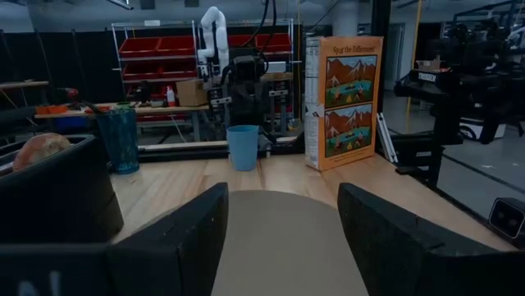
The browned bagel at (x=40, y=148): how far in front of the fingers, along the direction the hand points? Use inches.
approximately 8.3 in

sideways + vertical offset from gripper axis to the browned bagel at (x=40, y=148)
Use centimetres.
left: 28.9 cm / down: 5.4 cm

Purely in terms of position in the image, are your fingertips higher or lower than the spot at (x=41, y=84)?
lower

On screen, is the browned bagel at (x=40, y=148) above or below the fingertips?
above

